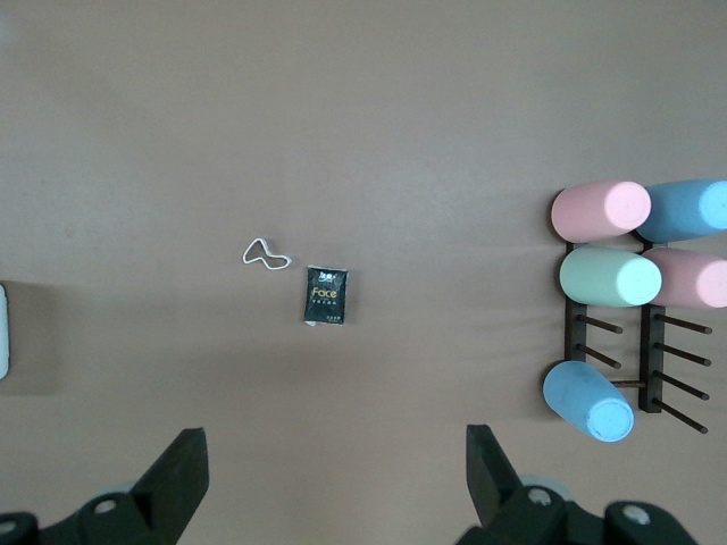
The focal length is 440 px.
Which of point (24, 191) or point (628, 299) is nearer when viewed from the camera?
point (628, 299)

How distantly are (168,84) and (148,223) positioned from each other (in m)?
0.19

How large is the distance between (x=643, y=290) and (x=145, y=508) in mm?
497

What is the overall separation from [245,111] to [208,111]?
5.1 centimetres

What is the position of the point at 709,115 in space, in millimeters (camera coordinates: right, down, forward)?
(454, -211, 577)

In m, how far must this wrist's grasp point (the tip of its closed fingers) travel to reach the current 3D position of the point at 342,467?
0.51

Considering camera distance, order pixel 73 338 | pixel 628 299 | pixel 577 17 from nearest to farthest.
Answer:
pixel 628 299
pixel 577 17
pixel 73 338

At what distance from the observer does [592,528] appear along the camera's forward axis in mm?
99

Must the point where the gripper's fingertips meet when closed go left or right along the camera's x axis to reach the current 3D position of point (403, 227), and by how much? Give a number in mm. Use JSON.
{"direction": "right", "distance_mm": 62}

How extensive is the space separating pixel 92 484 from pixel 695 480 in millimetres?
859

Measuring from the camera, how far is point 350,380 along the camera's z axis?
0.61 m

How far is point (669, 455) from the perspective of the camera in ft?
2.01

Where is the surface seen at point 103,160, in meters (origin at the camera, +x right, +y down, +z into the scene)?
(-0.358, -0.155, 0.595)

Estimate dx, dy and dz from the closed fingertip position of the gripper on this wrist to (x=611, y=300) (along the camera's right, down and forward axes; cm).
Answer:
(28.5, -3.1, 32.3)

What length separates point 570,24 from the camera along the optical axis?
571 millimetres

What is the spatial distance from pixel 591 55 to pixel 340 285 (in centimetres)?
44.9

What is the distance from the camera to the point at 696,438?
1.998ft

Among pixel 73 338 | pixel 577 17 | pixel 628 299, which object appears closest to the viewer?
pixel 628 299

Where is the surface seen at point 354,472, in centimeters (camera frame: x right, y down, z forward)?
(-1.6, 28.2, 62.1)

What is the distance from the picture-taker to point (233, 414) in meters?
0.62

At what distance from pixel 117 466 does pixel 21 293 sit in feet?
0.92

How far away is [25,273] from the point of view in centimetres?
60.8

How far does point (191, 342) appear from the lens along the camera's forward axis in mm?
612

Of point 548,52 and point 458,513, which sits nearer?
point 548,52

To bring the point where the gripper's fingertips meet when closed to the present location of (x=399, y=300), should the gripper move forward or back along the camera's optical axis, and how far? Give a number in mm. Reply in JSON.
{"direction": "forward", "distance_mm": 439}

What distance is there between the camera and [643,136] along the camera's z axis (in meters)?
0.58
